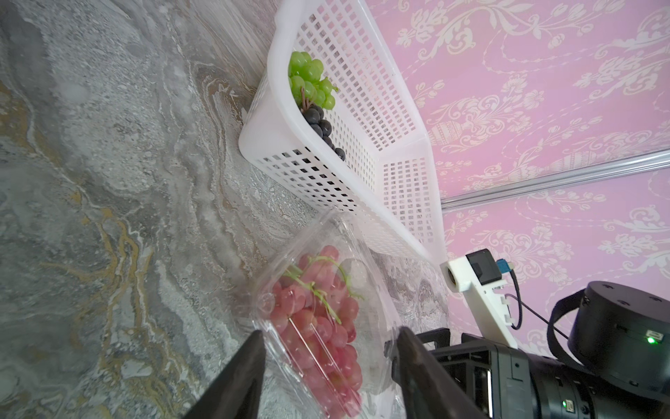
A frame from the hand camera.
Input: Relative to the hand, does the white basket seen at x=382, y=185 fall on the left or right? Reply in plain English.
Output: I'm going with right.
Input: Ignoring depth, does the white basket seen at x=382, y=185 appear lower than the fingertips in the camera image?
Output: No.
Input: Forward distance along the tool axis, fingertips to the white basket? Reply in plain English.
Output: Around 0.37 metres forward.
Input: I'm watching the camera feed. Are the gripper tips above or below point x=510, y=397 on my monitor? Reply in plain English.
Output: In the image, the gripper tips are above point x=510, y=397.
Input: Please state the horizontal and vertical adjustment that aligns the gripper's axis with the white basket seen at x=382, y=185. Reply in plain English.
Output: The gripper should go 0.10 metres right and 0.09 metres down.
